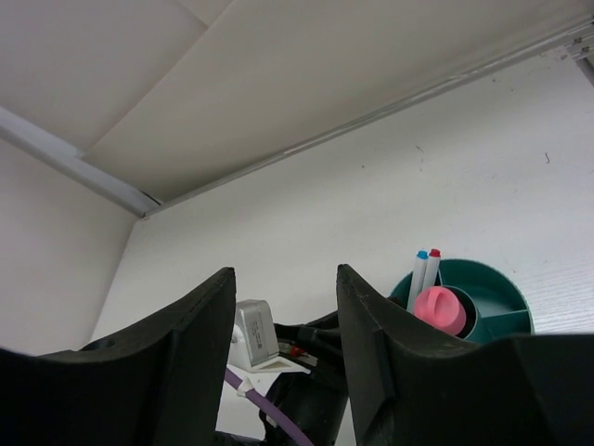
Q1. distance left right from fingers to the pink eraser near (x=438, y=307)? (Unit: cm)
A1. 13.2 cm to the right

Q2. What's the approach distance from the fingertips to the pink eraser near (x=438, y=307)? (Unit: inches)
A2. about 2.9 in

